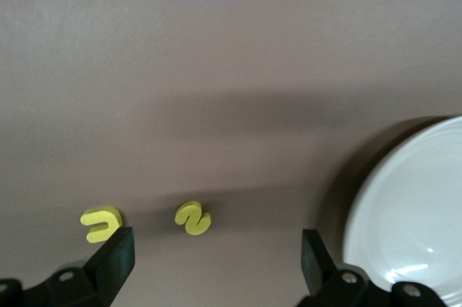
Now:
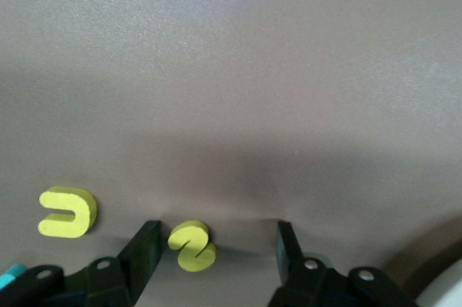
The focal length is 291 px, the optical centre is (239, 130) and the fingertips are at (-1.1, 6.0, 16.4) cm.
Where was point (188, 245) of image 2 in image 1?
[190, 219]
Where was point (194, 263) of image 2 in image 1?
[197, 228]
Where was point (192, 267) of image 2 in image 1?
[197, 232]
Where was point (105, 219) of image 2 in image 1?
[129, 219]
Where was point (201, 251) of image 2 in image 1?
[199, 220]
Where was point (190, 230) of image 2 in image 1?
[188, 209]
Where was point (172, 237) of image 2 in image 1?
[177, 216]
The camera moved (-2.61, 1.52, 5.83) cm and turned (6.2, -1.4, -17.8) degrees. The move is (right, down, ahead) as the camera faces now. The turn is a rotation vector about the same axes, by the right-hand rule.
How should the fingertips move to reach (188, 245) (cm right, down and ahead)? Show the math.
Same point in image 1: (190, 219)
Lens distortion: small
With the camera's turn undone = (190, 219) rotated by (-6.2, 1.4, 17.8) degrees = (165, 235)
Parallax in x = 165 - 188 = -23 px
Pixels from centre = 165 - 239 = -74 px
Depth = (focal length × move right - pixels from centre × move ahead) / parallax = (291 × (-2.61) - (-74) × 5.83) / (-23) = (-759.51 - (-431.42)) / (-23) = -328.09 / (-23) = 14.3 cm
Right of the camera = (x - centre x) × depth / focal length = (188 - 239) × 14.3 / 291 = -2.5 cm
Down from the camera = (y - centre y) × depth / focal length = (245 - 130) × 14.3 / 291 = 5.7 cm
Offset = (right, down, depth) - fingertips = (-2.5, 5.7, 14.3) - (-1.1, 6.0, 16.4) = (-1.4, -0.3, -2.1) cm
If I closed now, would that point be between the fingertips? yes
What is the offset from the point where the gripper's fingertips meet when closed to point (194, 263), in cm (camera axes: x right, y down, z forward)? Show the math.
Same point in image 1: (197, 228)
Lens distortion: small
With the camera's turn undone = (197, 228) rotated by (-6.2, 1.4, 17.8) degrees = (169, 246)
Parallax in x = 169 - 194 = -25 px
Pixels from centre = 169 - 239 = -70 px
Depth = (focal length × move right - pixels from centre × move ahead) / parallax = (291 × (-2.61) - (-70) × 5.83) / (-25) = (-759.51 - (-408.1)) / (-25) = -351.41 / (-25) = 14.1 cm
Right of the camera = (x - centre x) × depth / focal length = (194 - 239) × 14.1 / 291 = -2.2 cm
Down from the camera = (y - centre y) × depth / focal length = (263 - 130) × 14.1 / 291 = 6.4 cm
Offset = (right, down, depth) - fingertips = (-2.2, 6.4, 14.1) - (-1.1, 6.0, 16.4) = (-1.1, 0.4, -2.3) cm
If I closed now, would that point be between the fingertips? yes
